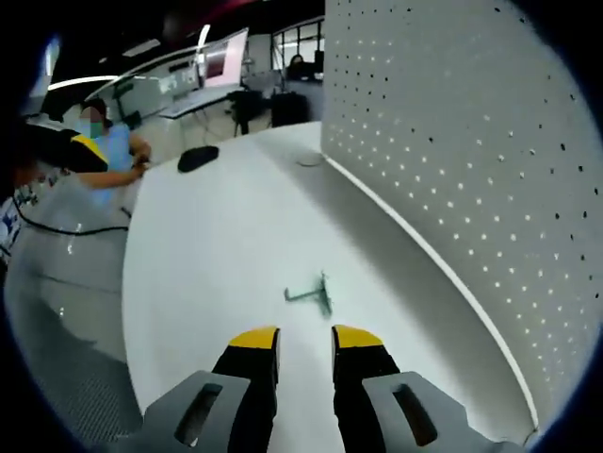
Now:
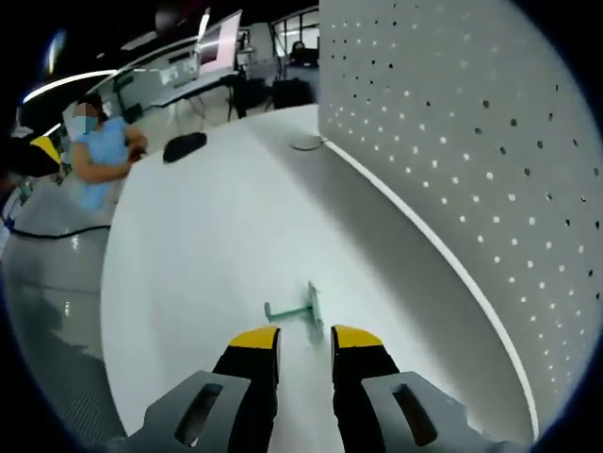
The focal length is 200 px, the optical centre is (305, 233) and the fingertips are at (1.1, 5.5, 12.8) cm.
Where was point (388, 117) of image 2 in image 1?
[385, 136]
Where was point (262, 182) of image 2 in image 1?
[274, 194]
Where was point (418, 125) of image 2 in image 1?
[409, 145]
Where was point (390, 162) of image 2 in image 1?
[382, 177]
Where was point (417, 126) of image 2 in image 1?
[411, 146]
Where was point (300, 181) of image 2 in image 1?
[305, 193]
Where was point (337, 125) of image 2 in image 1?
[338, 144]
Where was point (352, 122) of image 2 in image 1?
[351, 140]
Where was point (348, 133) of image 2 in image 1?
[347, 151]
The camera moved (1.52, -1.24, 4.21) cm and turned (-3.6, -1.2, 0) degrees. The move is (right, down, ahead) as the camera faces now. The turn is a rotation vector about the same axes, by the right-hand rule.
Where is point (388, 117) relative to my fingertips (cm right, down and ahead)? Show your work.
Match in image 1: (385, 136)
Lens distortion: too large to triangulate
Depth by eye: about 17.5 cm
Right of the camera: about 9.0 cm
Down from the camera: about -12.5 cm
From the fingertips = (right, down, depth) - fingertips = (9.0, -12.5, 17.5) - (1.1, 5.5, 12.8) = (7.9, -18.0, 4.7) cm
Between the fingers? no
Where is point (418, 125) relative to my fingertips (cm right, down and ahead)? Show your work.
Match in image 1: (409, 145)
Lens distortion: too large to triangulate
Depth by eye: about 14.6 cm
Right of the camera: about 10.7 cm
Down from the camera: about -10.3 cm
From the fingertips = (right, down, depth) - fingertips = (10.7, -10.3, 14.6) - (1.1, 5.5, 12.8) = (9.6, -15.8, 1.8) cm
Between the fingers? no
